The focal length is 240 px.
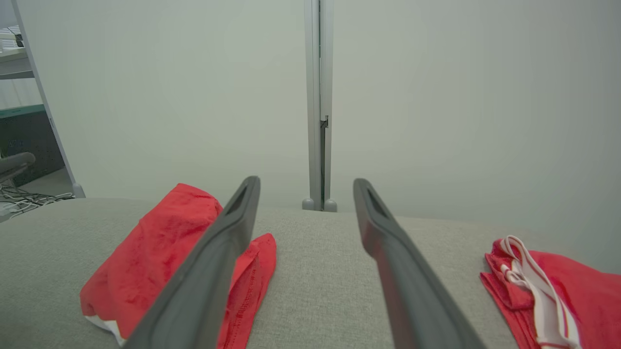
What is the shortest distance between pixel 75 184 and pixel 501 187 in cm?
150.4

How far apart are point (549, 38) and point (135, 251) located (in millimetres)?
820

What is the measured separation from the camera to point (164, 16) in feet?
2.075

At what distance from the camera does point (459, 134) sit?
0.595 metres

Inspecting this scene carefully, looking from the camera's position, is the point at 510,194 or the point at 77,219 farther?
the point at 510,194

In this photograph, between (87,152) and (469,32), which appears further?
(87,152)

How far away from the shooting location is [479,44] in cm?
51.9

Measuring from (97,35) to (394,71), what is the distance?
87.4cm

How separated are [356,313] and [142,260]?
0.677ft

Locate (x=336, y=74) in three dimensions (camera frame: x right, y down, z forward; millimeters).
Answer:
(71, -247, 603)

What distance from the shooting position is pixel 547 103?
53.0cm

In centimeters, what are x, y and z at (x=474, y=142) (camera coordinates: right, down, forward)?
(42.0, -7.4, 59.4)

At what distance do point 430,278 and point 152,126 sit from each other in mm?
907

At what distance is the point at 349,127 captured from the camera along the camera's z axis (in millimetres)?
645

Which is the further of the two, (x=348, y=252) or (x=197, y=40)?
(x=197, y=40)

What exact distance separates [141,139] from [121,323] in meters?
0.778

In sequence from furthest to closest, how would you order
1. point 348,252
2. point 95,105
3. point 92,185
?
1. point 92,185
2. point 95,105
3. point 348,252

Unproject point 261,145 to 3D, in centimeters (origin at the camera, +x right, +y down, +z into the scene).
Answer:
(-14.1, -8.0, 71.5)

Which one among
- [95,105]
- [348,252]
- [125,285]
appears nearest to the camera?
[125,285]

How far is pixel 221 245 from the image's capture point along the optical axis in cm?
7.2

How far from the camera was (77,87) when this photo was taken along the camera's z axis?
773 mm

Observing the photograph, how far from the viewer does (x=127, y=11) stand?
2.121ft

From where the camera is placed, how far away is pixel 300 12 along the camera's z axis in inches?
22.47
